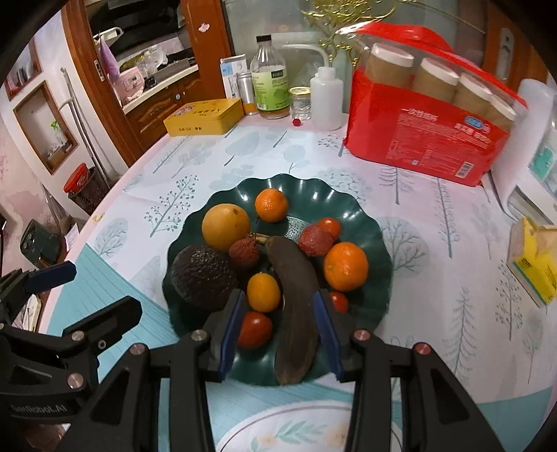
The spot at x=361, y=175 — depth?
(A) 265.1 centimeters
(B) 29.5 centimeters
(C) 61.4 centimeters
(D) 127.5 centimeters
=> B
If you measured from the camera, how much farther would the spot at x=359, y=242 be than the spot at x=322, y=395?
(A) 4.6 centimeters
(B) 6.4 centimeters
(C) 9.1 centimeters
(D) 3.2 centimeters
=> B
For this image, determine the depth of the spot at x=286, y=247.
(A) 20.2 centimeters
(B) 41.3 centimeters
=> A
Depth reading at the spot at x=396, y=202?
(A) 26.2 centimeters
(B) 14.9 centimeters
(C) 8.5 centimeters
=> A
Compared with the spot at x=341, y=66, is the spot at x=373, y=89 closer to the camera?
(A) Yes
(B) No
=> A
